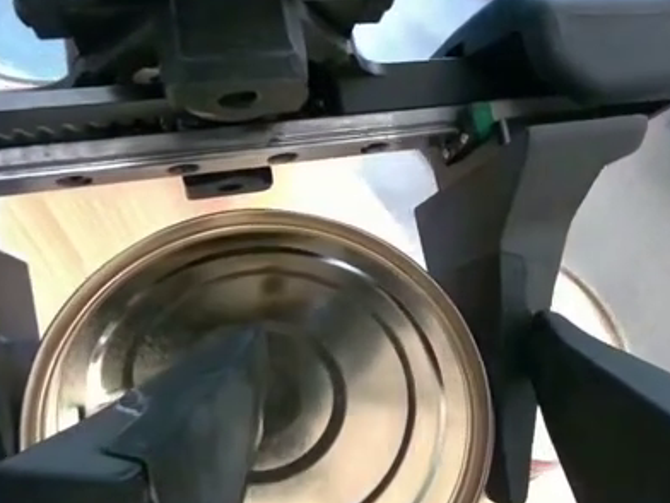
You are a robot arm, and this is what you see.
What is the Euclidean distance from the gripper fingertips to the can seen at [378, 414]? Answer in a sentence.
The separation between the fingertips and the can seen at [378, 414] measures 1.3 cm.
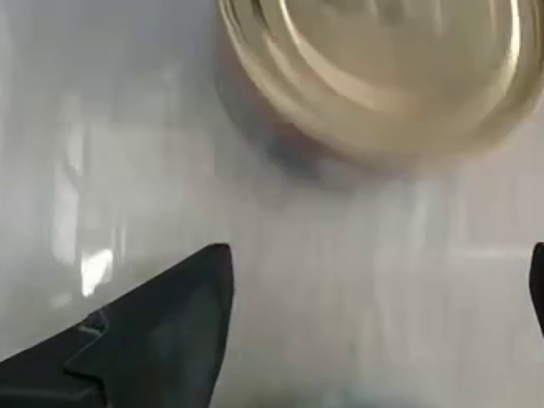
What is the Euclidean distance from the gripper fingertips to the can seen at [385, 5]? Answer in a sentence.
The separation between the fingertips and the can seen at [385, 5] measures 6.3 cm.
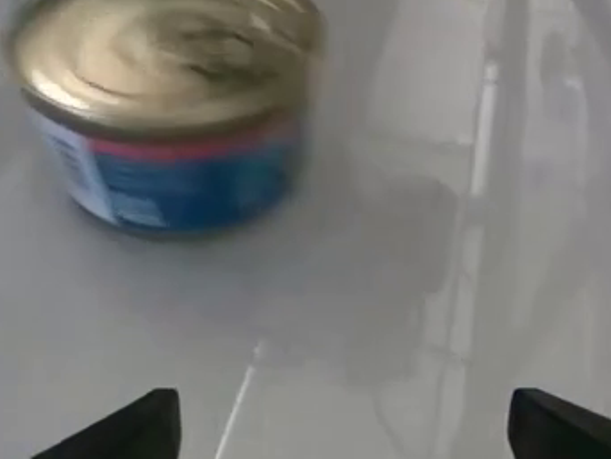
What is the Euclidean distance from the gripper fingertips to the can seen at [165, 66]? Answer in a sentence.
The separation between the fingertips and the can seen at [165, 66] measures 10.2 cm.
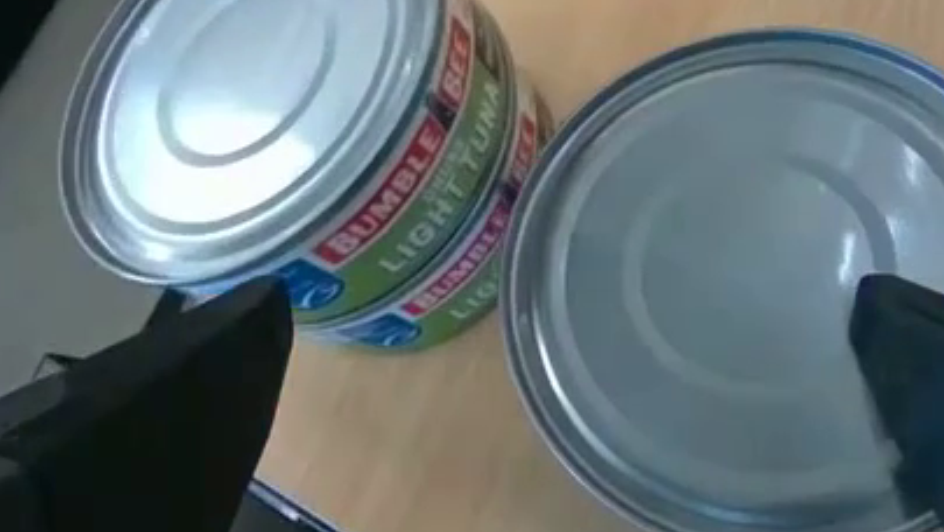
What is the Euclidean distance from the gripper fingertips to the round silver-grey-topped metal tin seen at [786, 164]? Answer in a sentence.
The separation between the fingertips and the round silver-grey-topped metal tin seen at [786, 164] measures 3.8 cm.
